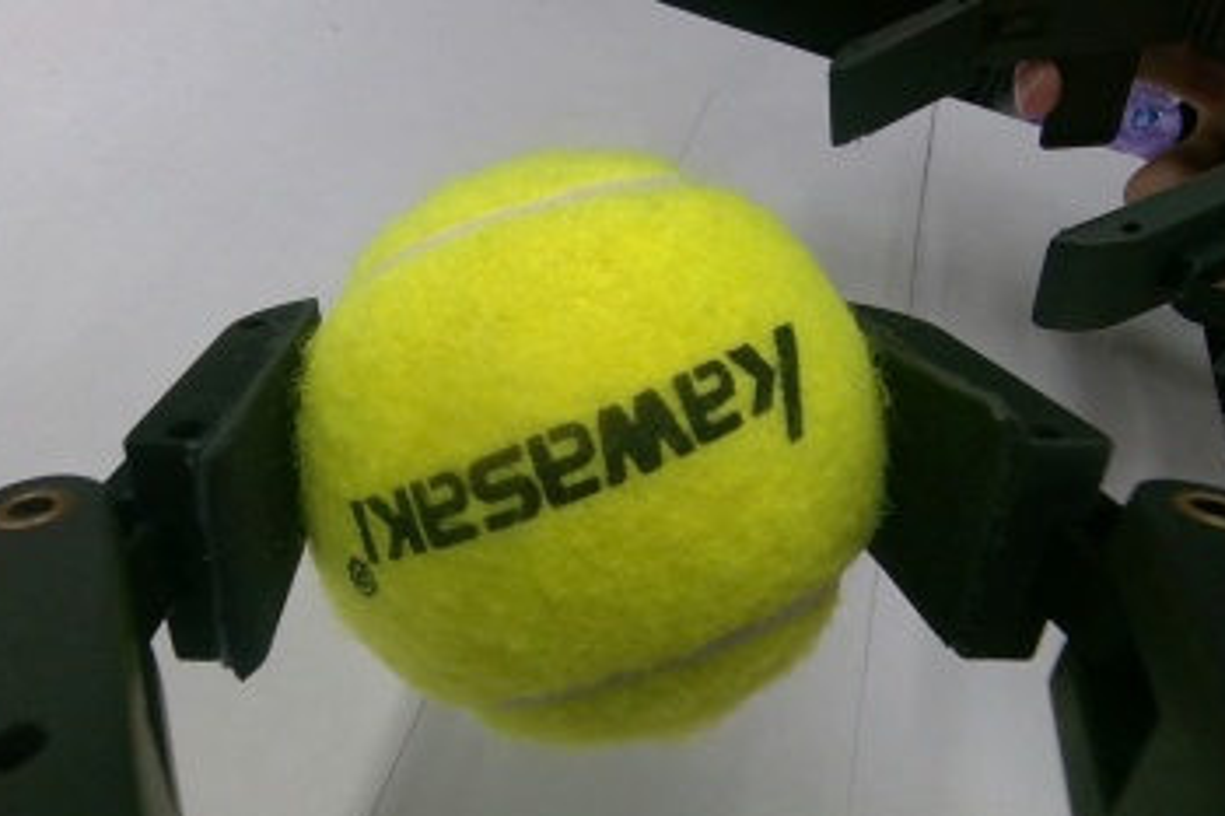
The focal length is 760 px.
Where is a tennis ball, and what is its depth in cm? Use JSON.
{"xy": [593, 443], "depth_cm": 5.6}
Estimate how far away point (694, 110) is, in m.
0.316
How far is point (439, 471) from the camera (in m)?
0.059
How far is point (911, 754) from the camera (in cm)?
17.1
